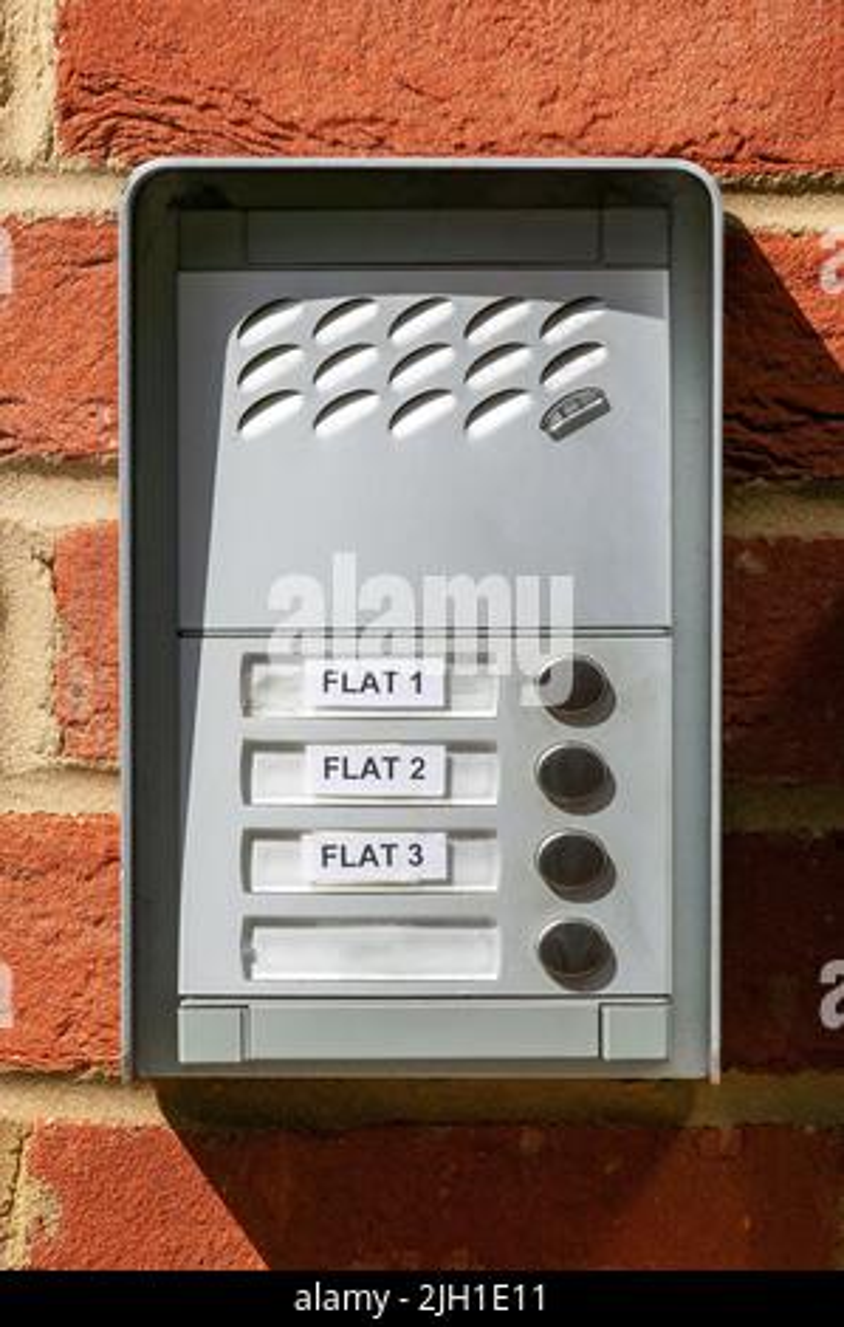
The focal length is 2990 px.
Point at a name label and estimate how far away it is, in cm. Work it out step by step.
Pixel: (374, 681)
Edges: (303, 681), (444, 684)
Span in pixels = √((444 - 303)² + (684 - 681)²) = 141 px
Physical span ≈ 3.5 cm
Distance from the camera = focal length × physical span / span in pixels = 2990 × 3.5 / 141 = 74.2 cm
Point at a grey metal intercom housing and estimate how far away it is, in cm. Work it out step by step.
Pixel: (419, 743)
Edges: (419, 167), (427, 1074)
Span in pixels = √((427 - 419)² + (1074 - 167)²) = 907 px
Physical span ≈ 22.4 cm
Distance from the camera = focal length × physical span / span in pixels = 2990 × 22.4 / 907 = 73.8 cm
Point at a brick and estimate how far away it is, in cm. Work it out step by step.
Pixel: (88, 642)
Edges: (86, 526), (88, 760)
Span in pixels = √((88 - 86)² + (760 - 526)²) = 234 px
Physical span ≈ 6.2 cm
Distance from the camera = focal length × physical span / span in pixels = 2990 × 6.2 / 234 = 79.2 cm
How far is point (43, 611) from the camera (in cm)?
79.1
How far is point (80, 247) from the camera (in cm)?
78.8
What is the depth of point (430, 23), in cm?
78.5
